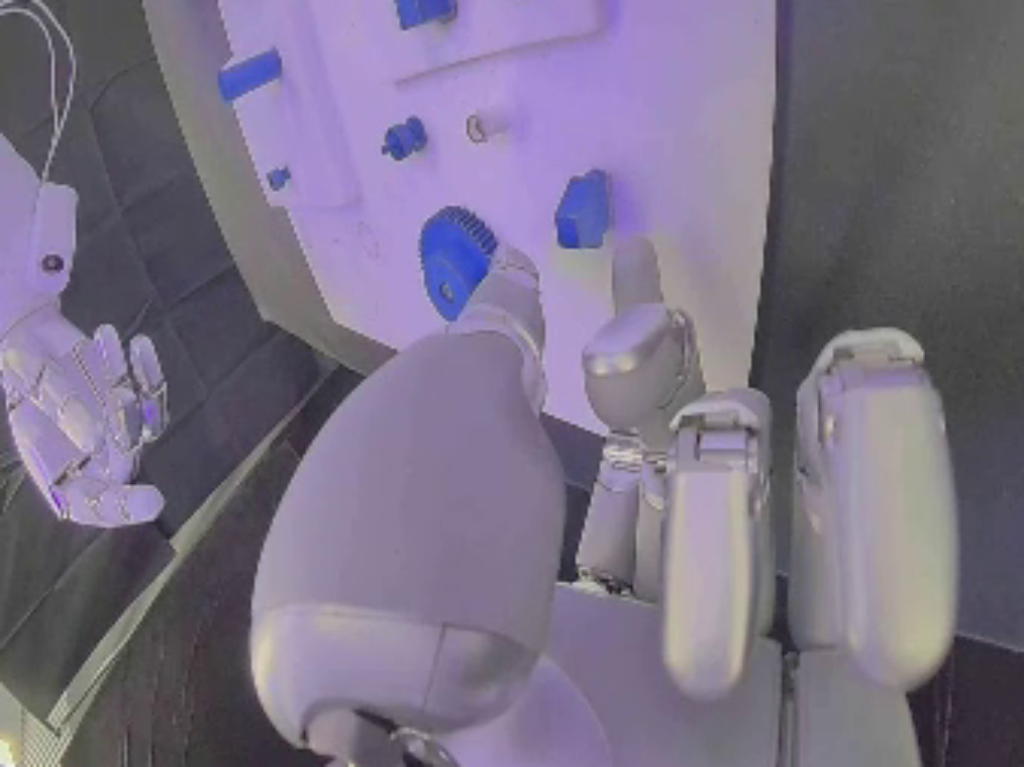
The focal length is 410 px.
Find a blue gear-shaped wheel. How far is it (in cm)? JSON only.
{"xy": [458, 247], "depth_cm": 17.9}
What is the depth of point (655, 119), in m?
0.119
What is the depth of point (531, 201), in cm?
16.4
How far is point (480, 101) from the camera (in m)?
0.150
